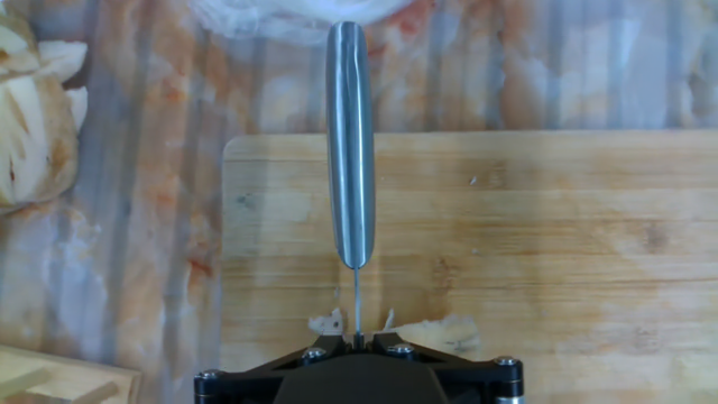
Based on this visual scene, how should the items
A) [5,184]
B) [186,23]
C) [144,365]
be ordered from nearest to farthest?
[5,184]
[144,365]
[186,23]

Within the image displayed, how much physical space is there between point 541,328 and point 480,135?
124 millimetres

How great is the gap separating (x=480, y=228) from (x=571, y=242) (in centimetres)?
5.6

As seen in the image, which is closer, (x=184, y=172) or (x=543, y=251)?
(x=543, y=251)

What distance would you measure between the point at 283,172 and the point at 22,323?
0.198 meters

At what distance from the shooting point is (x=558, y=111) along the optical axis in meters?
0.337

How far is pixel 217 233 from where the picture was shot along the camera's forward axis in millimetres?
334

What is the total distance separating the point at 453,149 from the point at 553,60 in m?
0.097

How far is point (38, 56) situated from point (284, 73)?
0.158 metres

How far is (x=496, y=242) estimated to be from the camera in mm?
313

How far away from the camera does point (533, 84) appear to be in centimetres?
34.0

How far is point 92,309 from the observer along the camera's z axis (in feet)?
1.087

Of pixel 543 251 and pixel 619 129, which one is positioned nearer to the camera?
pixel 543 251

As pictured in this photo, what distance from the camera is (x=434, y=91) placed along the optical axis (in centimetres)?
34.1

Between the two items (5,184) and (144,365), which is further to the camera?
(144,365)

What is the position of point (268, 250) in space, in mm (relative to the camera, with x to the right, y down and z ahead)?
(-59, 26, 315)

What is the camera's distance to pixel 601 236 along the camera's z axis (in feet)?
1.022

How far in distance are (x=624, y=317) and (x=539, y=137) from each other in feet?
0.394

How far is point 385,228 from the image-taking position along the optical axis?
0.315 meters

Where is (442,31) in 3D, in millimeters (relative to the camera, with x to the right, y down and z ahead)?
(54, -121, 346)

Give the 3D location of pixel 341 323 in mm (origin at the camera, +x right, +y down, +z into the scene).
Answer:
(-13, 69, 306)

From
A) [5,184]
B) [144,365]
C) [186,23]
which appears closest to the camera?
[5,184]

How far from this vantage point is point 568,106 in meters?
0.337
